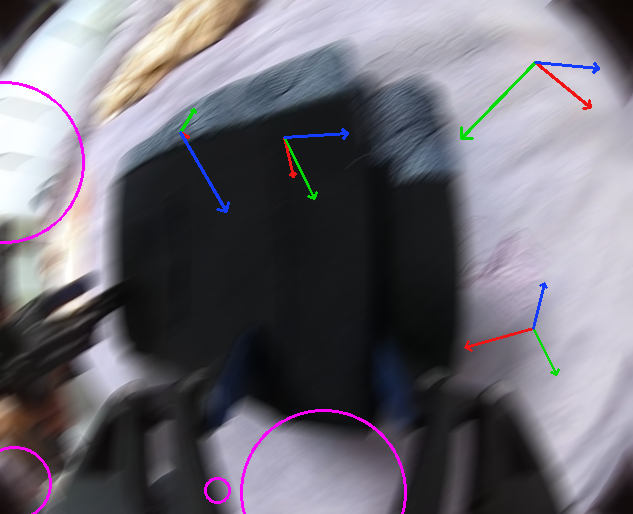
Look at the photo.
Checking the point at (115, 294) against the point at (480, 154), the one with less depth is the point at (480, 154).
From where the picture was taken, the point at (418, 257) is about ninety-nine millimetres away.
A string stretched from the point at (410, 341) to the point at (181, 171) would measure one hundred sixty-eight millimetres.
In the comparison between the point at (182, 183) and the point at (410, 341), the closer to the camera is the point at (410, 341).
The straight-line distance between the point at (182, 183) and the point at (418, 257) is one hundred forty-six millimetres.
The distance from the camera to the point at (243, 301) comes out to one hundred twenty-one millimetres.
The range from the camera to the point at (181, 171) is one hundred thirty-seven millimetres.
